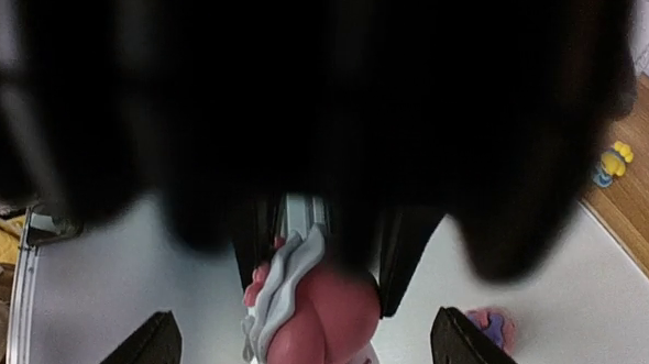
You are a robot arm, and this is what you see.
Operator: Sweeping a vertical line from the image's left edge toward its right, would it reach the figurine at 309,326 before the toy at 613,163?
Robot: Yes.
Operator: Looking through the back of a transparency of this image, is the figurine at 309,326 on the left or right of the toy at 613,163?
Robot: Right.
